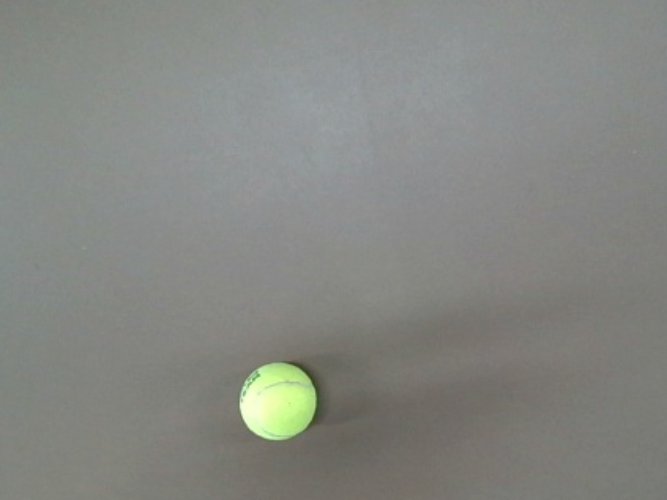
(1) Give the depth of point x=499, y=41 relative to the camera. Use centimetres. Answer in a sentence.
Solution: The distance from the camera to point x=499, y=41 is 52.1 cm.
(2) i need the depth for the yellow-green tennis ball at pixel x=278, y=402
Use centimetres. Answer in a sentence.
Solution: The range from the camera to the yellow-green tennis ball at pixel x=278, y=402 is 50.0 cm.
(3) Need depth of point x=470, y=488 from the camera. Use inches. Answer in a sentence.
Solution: The distance between the lens and point x=470, y=488 is 22.1 in.
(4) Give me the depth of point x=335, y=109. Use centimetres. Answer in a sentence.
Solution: Point x=335, y=109 is at a depth of 53.6 cm.
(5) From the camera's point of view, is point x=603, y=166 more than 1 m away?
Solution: No.
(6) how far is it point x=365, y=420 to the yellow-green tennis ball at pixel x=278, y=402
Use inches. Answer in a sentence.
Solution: The straight-line distance between point x=365, y=420 and the yellow-green tennis ball at pixel x=278, y=402 is 4.0 in.
